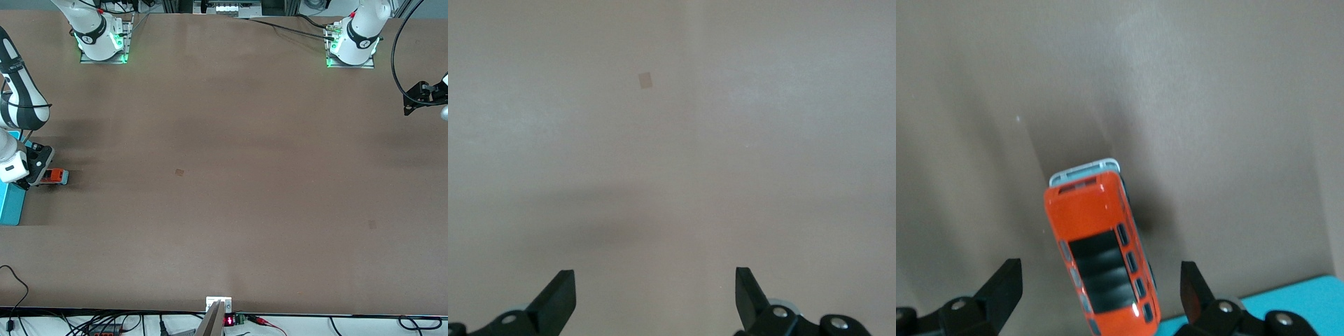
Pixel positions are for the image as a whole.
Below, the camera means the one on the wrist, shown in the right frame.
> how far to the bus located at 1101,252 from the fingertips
1.6 centimeters.
